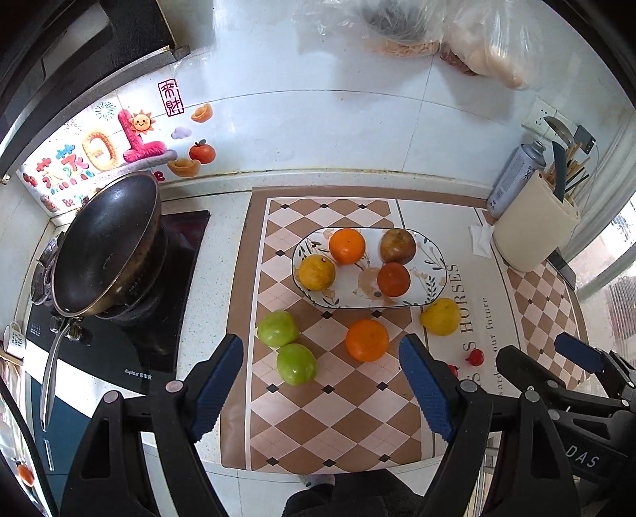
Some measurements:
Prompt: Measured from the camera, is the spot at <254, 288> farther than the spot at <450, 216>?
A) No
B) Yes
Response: A)

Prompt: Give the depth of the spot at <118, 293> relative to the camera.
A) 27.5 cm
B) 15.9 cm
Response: A)

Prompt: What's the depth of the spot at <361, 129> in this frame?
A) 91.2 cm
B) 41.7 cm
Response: B)

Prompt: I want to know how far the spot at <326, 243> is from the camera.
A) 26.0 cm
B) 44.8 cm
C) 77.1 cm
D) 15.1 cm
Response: B)

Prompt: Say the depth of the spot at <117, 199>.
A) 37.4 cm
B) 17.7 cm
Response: A)

